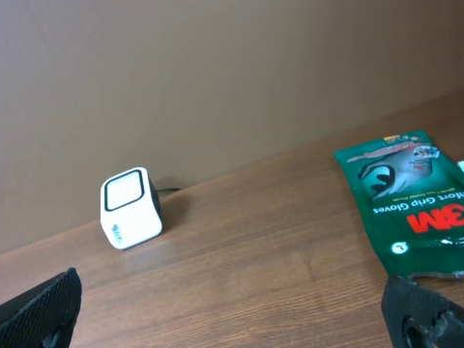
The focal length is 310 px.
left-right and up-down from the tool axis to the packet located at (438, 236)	right 20.3cm, down 11.3cm
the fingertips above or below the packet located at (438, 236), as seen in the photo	below
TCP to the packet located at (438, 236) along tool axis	18.3cm
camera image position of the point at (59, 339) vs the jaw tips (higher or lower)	lower
